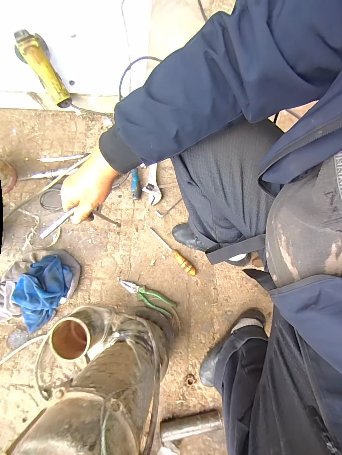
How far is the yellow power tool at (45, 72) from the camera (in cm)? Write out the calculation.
Opposite edges: (15, 32), (71, 103)
Real size parallel to the image plane ≈ 31.0 cm
Size in pixels = √((71 - 15)² + (103 - 32)²) = 90 px
Focal length ≈ 210 px
Distance = focal length · real size / size in pixels = 210 · 31.0 / 90 = 72.3 cm
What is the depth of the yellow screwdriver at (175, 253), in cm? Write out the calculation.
Opposite edges: (149, 228), (196, 275)
Real size parallel to the image plane ≈ 22.5 cm
Size in pixels = √((196 - 149)² + (275 - 228)²) = 66 px
Distance = focal length · real size / size in pixels = 210 · 22.5 / 66 = 71.6 cm
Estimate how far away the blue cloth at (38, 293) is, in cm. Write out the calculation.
Opposite edges: (70, 268), (22, 316)
Real size parallel to the image plane ≈ 21.3 cm
Size in pixels = √((70 - 22)² + (316 - 268)²) = 68 px
Distance = focal length · real size / size in pixels = 210 · 21.3 / 68 = 65.8 cm
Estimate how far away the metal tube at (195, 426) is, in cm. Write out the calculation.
Opposite edges: (159, 432), (221, 420)
Real size parallel to the image plane ≈ 18.1 cm
Size in pixels = √((221 - 159)² + (432 - 420)²) = 63 px
Distance = focal length · real size / size in pixels = 210 · 18.1 / 63 = 60.3 cm
